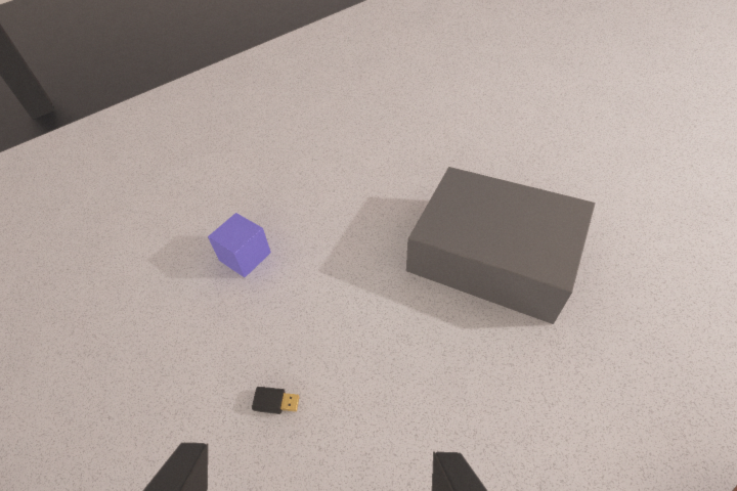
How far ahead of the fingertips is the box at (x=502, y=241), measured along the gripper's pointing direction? approx. 8.6 inches
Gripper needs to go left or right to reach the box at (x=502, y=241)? right
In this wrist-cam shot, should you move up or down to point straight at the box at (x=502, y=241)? up
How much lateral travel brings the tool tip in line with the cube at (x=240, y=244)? 3.0 inches to the left
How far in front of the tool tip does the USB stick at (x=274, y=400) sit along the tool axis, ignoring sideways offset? approx. 7.3 inches
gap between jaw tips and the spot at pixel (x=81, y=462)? approx. 10.8 inches
